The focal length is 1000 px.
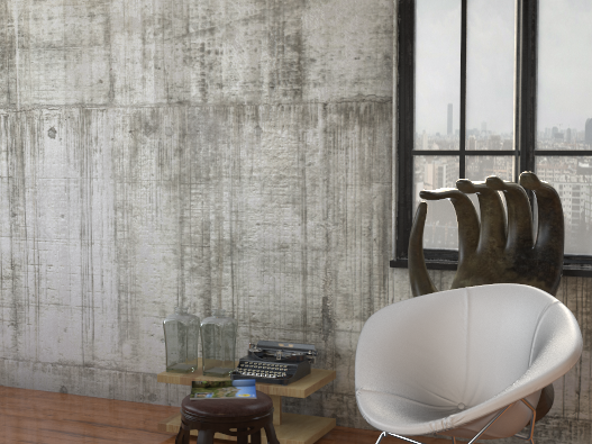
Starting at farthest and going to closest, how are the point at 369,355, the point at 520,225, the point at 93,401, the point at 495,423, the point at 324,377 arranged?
the point at 93,401 → the point at 324,377 → the point at 520,225 → the point at 369,355 → the point at 495,423

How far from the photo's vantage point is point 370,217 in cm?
559

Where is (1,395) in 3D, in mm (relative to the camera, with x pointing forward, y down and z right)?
(6410, 1122, -1908)

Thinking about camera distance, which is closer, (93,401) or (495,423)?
(495,423)

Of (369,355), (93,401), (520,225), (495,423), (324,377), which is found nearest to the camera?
(495,423)

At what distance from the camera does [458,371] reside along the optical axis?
425 centimetres

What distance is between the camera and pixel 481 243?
4.94 meters

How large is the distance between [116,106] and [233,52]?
864 millimetres

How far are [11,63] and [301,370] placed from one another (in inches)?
112

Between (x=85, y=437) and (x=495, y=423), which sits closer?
(x=495, y=423)

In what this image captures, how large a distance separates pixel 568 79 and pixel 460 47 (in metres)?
0.60

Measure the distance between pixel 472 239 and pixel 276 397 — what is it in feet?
4.58

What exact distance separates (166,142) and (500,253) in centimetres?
222

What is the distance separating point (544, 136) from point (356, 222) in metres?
1.12

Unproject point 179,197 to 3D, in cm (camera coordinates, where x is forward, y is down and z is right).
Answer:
(604, -15, -71)

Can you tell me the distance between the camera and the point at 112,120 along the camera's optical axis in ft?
20.3

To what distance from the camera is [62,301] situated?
642 cm

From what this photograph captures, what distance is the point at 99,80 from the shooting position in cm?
620

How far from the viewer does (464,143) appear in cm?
546

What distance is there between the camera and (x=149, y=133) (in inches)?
240

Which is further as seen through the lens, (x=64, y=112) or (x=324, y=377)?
(x=64, y=112)

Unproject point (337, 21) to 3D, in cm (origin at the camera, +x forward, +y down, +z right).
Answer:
(558, -112, 23)

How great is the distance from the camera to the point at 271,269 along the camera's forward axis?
5.84 meters
